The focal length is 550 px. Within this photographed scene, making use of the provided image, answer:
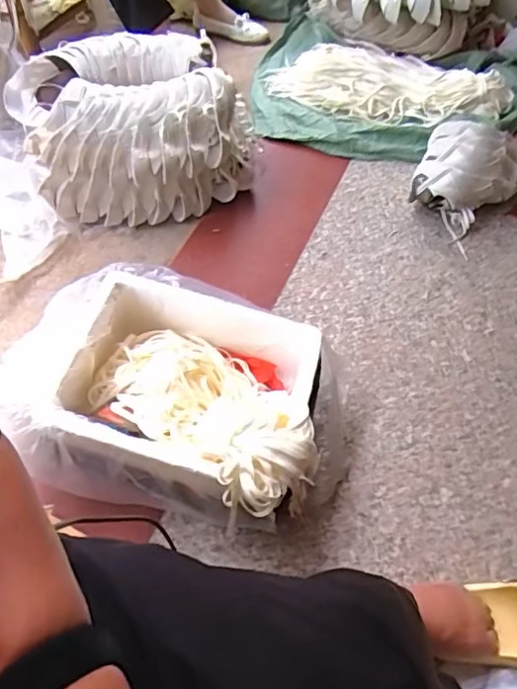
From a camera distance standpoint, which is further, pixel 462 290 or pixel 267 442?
pixel 462 290

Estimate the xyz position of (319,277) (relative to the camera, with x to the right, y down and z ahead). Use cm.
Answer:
(12.0, -13.3, 107.0)

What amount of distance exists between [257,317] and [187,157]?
1.259 feet

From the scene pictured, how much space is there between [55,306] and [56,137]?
40.0cm

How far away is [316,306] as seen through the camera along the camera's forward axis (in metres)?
1.036

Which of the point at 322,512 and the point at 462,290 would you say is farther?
the point at 462,290

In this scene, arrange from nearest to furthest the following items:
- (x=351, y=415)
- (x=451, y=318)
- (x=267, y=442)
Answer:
1. (x=267, y=442)
2. (x=351, y=415)
3. (x=451, y=318)

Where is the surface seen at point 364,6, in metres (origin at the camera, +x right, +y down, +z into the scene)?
(0.256, -0.817, 1.254)

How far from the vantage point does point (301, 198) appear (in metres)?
1.164

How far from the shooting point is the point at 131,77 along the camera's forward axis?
1.096 m

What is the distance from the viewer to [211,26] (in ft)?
5.167

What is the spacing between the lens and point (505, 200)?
1.176 metres

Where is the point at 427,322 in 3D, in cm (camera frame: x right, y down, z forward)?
(31.7, -4.3, 103.7)

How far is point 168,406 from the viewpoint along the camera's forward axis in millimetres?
764

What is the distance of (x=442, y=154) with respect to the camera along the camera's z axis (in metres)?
1.080

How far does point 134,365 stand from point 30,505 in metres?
0.558

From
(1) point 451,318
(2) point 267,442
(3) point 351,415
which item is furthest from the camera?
(1) point 451,318

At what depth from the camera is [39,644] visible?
0.258 meters

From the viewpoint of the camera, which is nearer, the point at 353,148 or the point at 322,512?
the point at 322,512

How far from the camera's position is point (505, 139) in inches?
44.18

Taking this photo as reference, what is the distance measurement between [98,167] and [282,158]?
1.396 ft

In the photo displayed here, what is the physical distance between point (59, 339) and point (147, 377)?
13.5 cm

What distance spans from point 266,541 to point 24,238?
754mm
